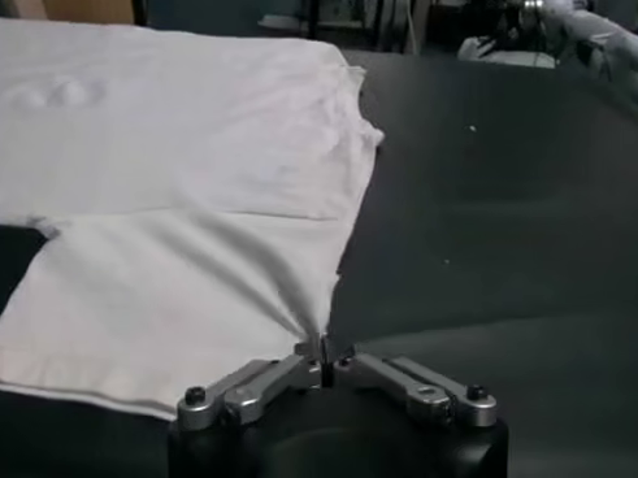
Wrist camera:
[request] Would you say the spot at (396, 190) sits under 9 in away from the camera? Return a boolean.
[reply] false
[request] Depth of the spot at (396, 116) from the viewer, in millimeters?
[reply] ~465 mm
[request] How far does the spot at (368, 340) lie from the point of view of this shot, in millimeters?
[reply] ~245 mm
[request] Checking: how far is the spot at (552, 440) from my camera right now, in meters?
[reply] ~0.213 m
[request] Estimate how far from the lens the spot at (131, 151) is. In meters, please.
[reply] ~0.361 m
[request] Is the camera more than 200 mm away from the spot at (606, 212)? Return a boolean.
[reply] true
